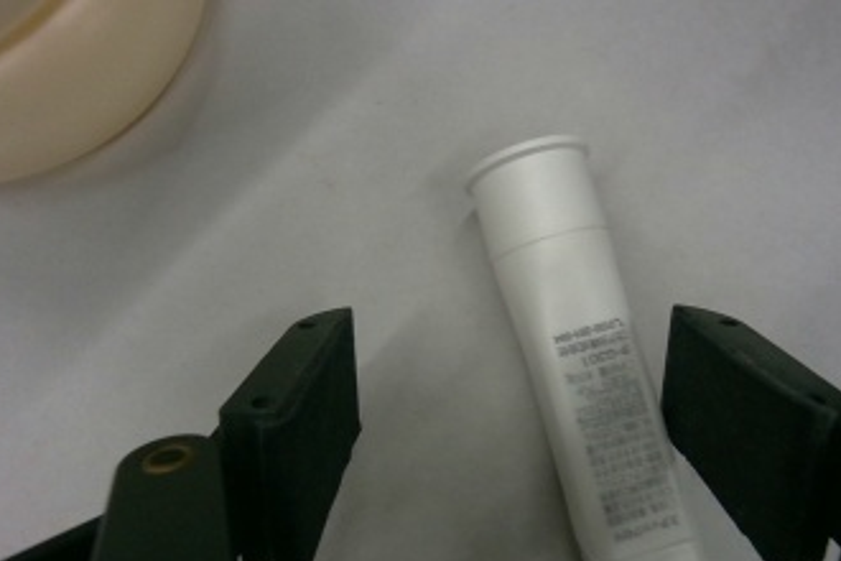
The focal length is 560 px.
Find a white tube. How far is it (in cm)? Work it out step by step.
Position in the image: (531, 184)
Edge pixels: (535, 396), (641, 366)
Span in pixels = √((641 − 535)² + (396 − 366)²) = 110 px
True span ≈ 2.1 cm
Depth = focal length × true span / span in pixels = 560 × 2.1 / 110 = 10.7 cm
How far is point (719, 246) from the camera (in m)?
0.132
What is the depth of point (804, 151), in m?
0.137
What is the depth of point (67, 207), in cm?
12.9
